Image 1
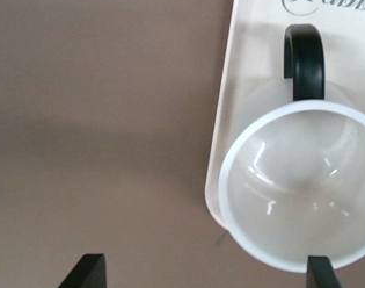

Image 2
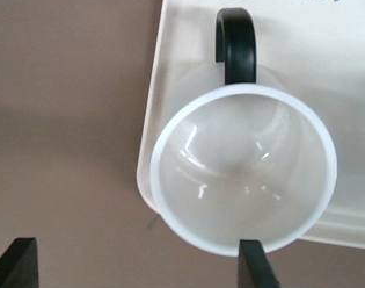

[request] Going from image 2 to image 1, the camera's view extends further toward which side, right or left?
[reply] Left
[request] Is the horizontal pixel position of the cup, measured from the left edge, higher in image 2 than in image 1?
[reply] No
